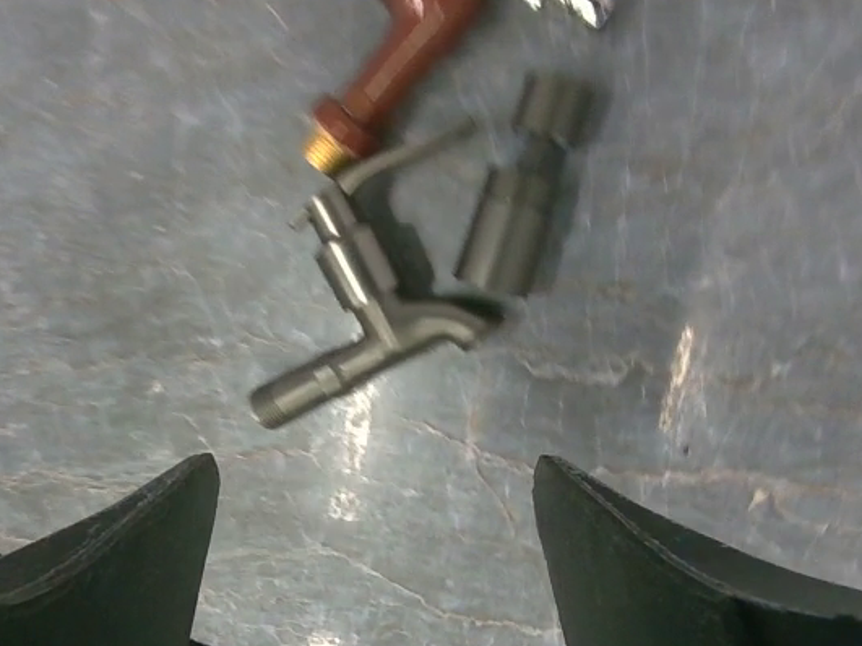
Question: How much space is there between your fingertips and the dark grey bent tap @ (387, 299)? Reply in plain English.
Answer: The fingertips are 0.096 m from the dark grey bent tap @ (387, 299).

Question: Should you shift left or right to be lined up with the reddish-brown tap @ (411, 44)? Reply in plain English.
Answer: For the reddish-brown tap @ (411, 44), it's right.

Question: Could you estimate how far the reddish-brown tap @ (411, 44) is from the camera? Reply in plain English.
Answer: About 0.213 m.

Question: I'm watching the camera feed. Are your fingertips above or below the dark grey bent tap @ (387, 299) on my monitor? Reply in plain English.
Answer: The fingertips appear below the dark grey bent tap @ (387, 299) in the camera image.

